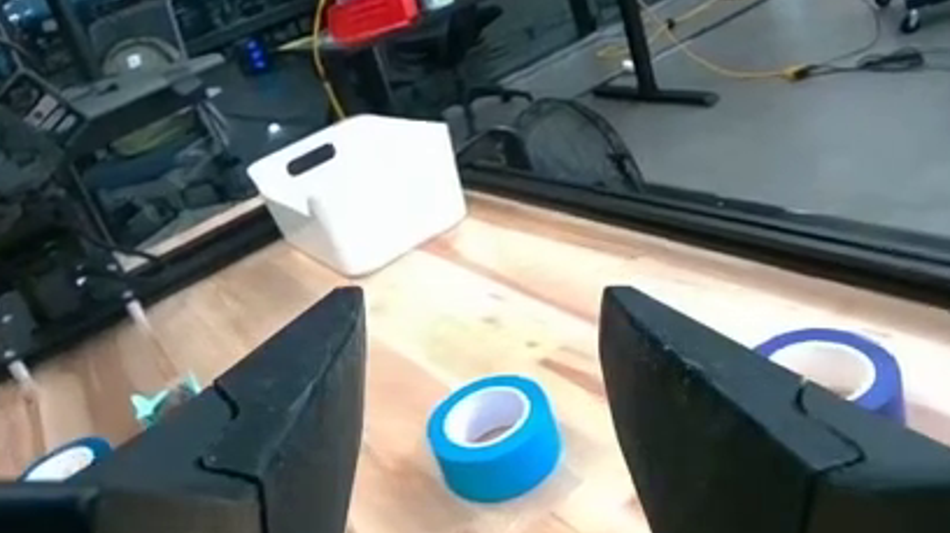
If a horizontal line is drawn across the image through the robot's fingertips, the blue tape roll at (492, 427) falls below it.
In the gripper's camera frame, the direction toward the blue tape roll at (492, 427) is down.
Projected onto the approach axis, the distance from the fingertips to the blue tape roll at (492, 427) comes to 0.212 meters.
